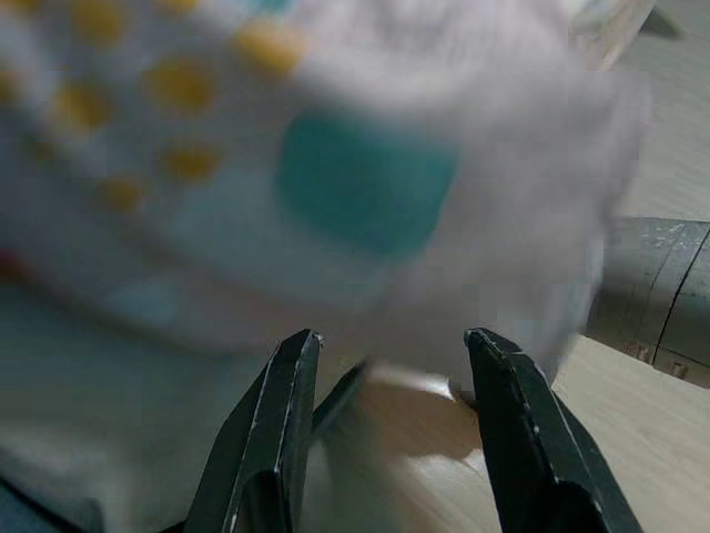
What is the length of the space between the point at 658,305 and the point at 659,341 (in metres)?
0.018

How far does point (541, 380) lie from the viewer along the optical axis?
89 mm

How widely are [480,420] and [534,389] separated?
0.021m

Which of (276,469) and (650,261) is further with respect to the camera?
(650,261)

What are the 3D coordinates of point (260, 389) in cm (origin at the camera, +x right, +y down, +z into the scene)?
(-1.8, 2.3, 8.5)

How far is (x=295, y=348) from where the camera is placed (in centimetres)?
9.7

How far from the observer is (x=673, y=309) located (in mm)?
207

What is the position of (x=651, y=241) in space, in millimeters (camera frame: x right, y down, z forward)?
(138, -12, 212)

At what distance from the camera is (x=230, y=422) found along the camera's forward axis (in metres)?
0.079

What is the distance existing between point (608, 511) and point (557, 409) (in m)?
0.019

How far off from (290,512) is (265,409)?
0.057 ft

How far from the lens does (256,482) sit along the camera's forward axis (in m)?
0.068

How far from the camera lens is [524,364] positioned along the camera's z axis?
9.1cm

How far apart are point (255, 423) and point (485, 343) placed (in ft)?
0.171

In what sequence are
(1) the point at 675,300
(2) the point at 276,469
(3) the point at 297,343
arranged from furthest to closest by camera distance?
(1) the point at 675,300 > (3) the point at 297,343 > (2) the point at 276,469

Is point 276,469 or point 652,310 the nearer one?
point 276,469

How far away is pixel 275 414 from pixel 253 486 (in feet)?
0.043

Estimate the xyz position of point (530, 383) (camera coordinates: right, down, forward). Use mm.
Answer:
(33, 22, 86)

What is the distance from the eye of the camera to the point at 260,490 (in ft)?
0.226

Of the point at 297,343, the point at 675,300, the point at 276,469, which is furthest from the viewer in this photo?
the point at 675,300

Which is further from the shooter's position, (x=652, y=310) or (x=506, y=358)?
(x=652, y=310)

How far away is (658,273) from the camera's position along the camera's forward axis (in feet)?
0.685

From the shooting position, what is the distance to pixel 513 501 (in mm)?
79
